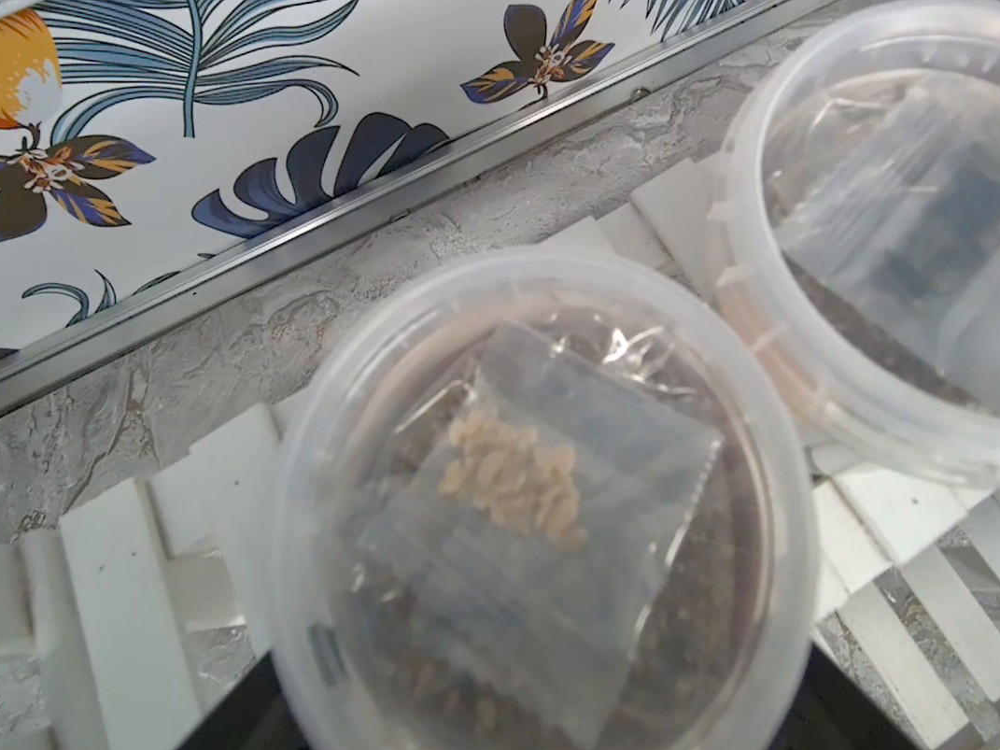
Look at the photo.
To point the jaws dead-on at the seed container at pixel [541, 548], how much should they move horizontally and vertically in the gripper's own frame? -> Just 0.0 centimetres left and 2.6 centimetres up.
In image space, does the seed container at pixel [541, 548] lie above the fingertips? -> Yes.
